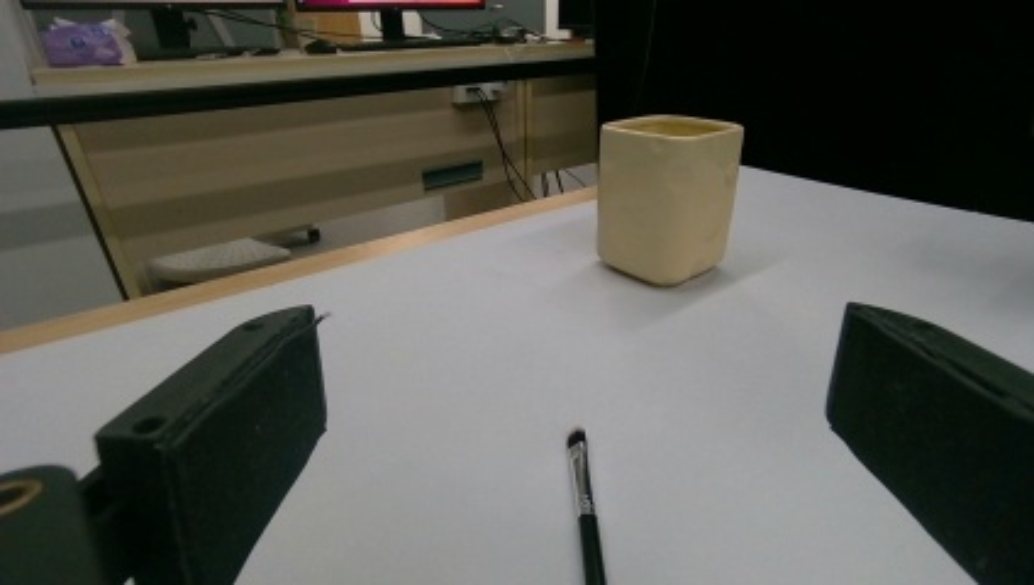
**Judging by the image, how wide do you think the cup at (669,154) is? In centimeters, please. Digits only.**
9.9

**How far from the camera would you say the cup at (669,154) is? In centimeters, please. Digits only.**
34.4

